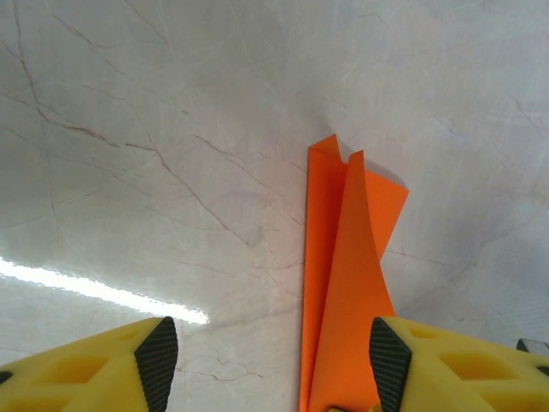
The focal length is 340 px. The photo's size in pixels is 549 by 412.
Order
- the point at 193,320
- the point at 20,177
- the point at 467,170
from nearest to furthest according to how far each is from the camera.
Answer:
the point at 20,177
the point at 193,320
the point at 467,170

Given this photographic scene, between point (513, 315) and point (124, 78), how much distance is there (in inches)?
16.21

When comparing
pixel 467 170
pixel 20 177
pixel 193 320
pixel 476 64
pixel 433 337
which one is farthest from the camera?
pixel 467 170

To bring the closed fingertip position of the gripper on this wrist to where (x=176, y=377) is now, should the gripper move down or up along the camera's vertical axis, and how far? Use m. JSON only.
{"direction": "down", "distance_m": 0.045}

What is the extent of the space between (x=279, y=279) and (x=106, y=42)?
123mm

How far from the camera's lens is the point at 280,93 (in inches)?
5.45

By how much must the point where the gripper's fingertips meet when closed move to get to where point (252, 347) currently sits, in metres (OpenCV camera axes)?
(-0.010, 0.038, 0.084)

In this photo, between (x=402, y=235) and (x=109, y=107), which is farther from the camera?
(x=402, y=235)

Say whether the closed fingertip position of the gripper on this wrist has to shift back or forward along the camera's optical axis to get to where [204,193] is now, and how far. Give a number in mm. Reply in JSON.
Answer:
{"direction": "forward", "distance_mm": 43}

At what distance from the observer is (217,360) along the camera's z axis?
0.167m

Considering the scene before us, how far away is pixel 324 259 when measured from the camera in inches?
7.03

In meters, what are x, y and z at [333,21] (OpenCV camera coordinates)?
(0.027, -0.077, 0.140)

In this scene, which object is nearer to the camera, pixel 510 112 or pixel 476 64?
pixel 476 64

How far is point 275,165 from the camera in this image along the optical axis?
0.487 ft

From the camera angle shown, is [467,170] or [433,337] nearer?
[433,337]

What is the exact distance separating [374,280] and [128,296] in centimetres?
10.9

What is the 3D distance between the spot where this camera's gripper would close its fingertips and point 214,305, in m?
0.069

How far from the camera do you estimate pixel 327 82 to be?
0.148m

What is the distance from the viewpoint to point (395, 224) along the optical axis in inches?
7.93

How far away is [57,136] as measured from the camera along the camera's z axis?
10.5 centimetres

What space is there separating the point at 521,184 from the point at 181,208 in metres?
0.270

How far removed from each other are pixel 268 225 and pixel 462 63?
144 mm

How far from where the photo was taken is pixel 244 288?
16.1 cm

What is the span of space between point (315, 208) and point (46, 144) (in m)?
0.112

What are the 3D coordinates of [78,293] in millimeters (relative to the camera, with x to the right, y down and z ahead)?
(-71, 32, 124)

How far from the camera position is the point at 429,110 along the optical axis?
18.5cm

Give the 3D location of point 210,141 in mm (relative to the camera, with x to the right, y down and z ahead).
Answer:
(-23, -25, 130)
